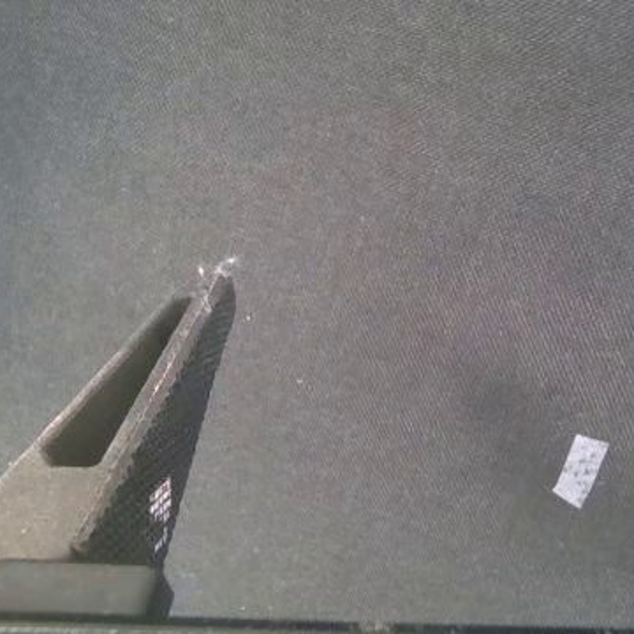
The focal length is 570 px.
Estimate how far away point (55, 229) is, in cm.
25.4
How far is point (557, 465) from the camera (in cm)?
23.5
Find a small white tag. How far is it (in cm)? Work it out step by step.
Position in the image: (585, 455)
Endpoints: (567, 501), (593, 439)
Apparent span = sqrt((593 - 567)^2 + (501 - 439)^2) = 67 px
Actual span ≈ 2.9 cm
Depth = focal length * actual span / apparent span = 570 * 2.9 / 67 = 24.7 cm
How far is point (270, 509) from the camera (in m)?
0.266
